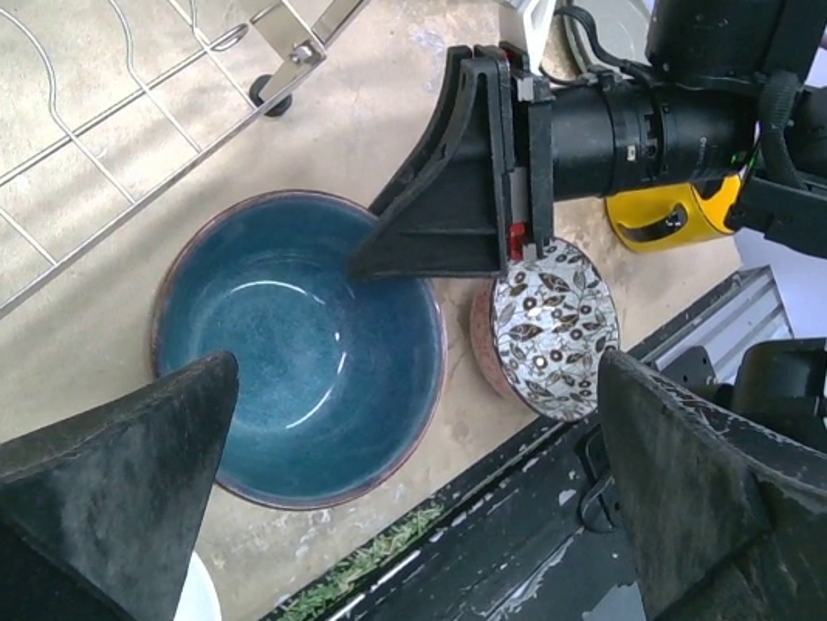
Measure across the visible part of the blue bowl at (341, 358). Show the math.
True span ≈ 13.5 cm
Edges: (226, 211), (381, 482)
Apparent span = √((381 − 226)² + (482 − 211)²) = 312 px
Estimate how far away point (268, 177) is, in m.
0.339
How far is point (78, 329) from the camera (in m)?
0.266
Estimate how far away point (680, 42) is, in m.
0.251
